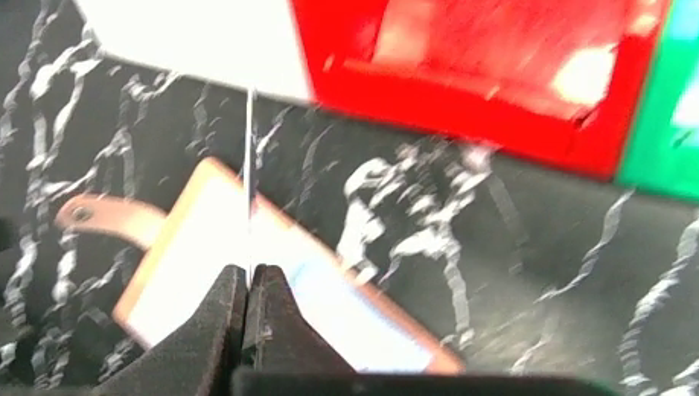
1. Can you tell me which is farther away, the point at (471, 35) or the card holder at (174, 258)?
It's the card holder at (174, 258).
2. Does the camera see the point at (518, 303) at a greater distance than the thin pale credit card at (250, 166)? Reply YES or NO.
NO.
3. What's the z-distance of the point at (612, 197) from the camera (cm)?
Roughly 26.7 centimetres from the viewpoint.
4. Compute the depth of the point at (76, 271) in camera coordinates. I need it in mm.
It's roughly 373 millimetres from the lens.
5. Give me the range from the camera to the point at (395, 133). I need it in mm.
Depth: 299 millimetres.
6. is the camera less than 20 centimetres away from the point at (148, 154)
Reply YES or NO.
NO.
